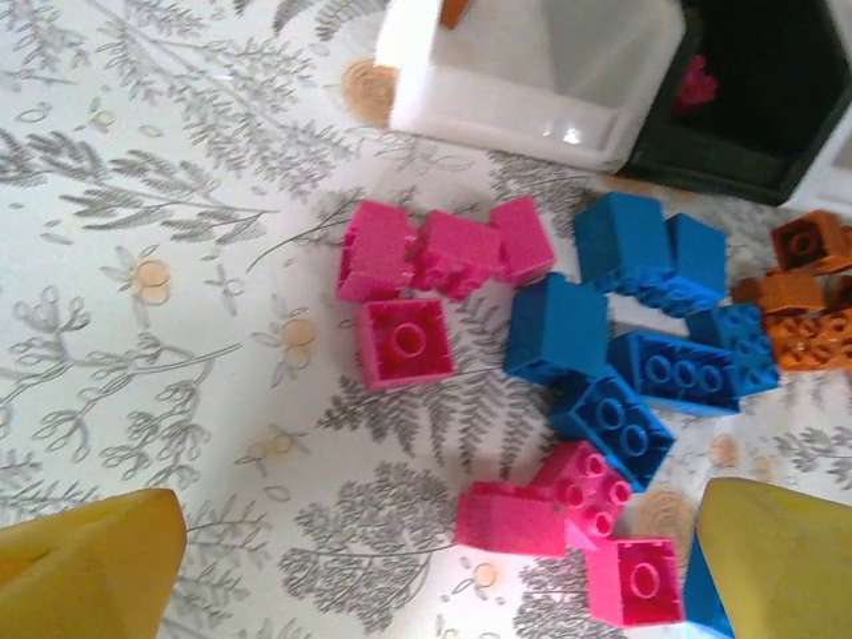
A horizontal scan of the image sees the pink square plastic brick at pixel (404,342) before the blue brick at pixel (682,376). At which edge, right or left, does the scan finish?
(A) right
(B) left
A
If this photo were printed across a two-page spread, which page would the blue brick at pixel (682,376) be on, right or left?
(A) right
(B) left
A
